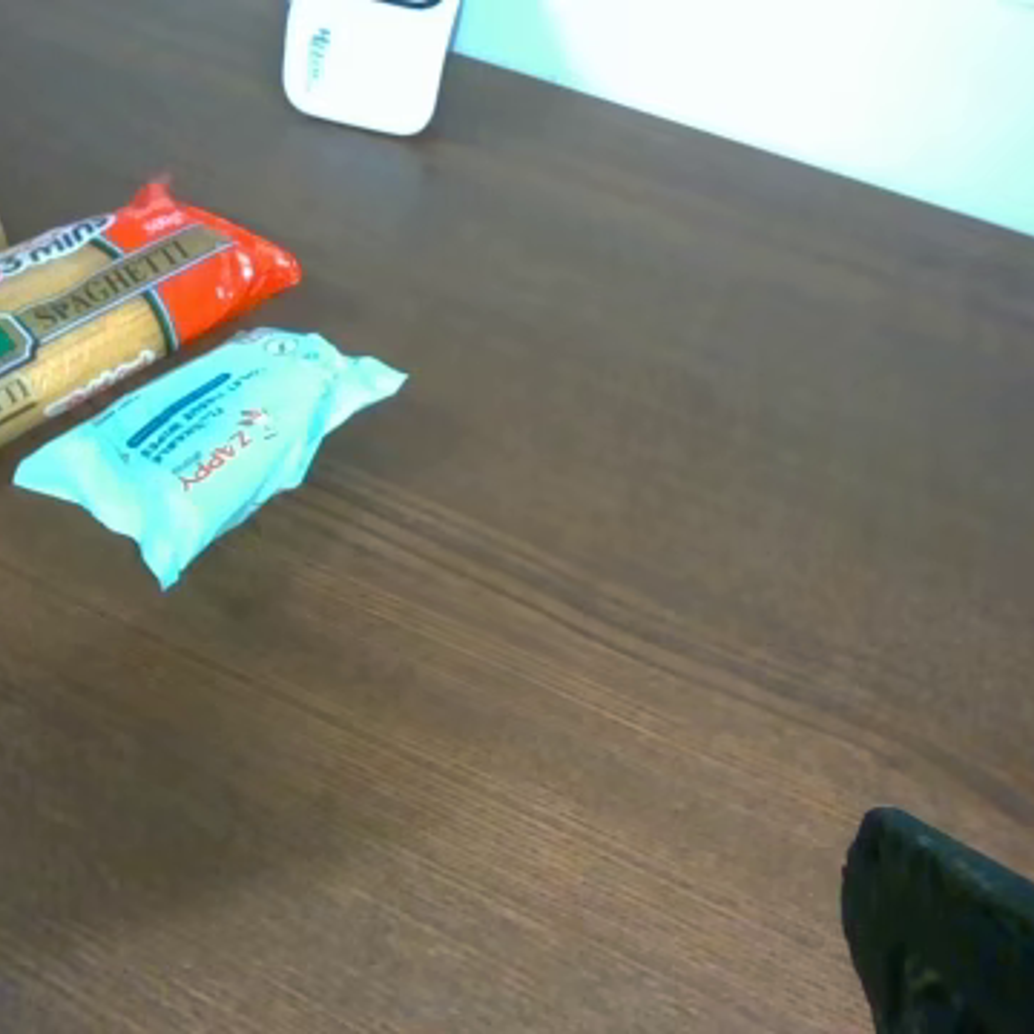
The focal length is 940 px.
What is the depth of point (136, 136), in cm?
51.8
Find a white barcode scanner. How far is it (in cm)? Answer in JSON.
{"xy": [331, 81], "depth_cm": 53.5}
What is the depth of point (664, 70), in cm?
60.1
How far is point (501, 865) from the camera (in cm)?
27.9
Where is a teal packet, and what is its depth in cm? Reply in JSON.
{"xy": [199, 446], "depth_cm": 32.5}
